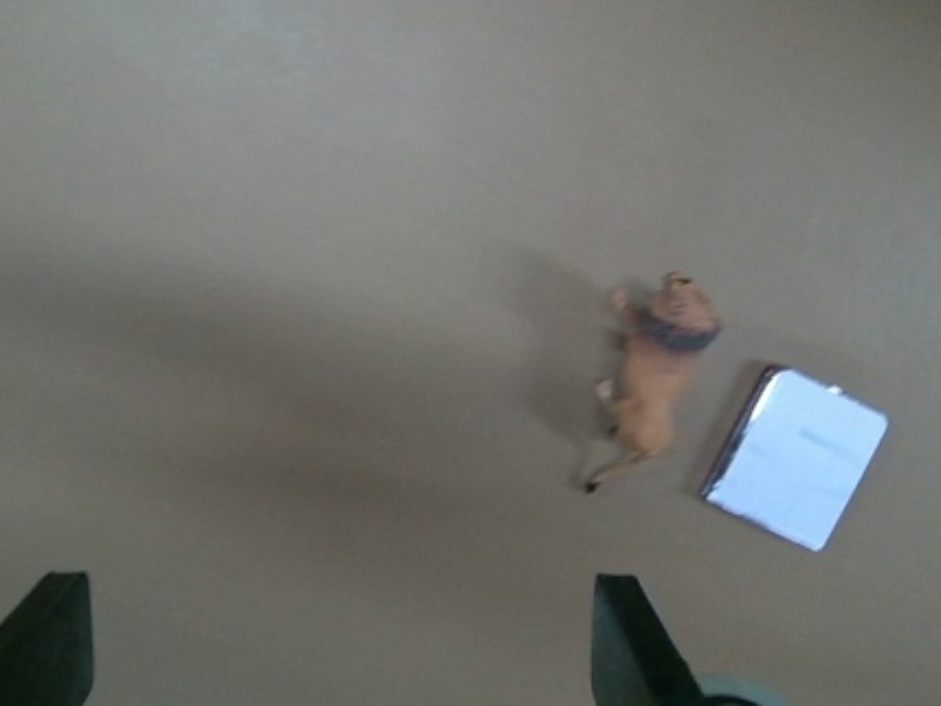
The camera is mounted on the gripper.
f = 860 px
<question>Would you say the phone is wider than 5.2 centimeters?</question>
<answer>yes</answer>
<question>What is the distance between the phone at (799, 458) and the lion statue at (654, 372), measured point to point? Measure in cm. A rough figure will do. Number only.</question>
<answer>12</answer>
<question>Checking: how far is the phone from my camera right now? Measure in cm. A rough figure will do. Number only.</question>
<answer>47</answer>
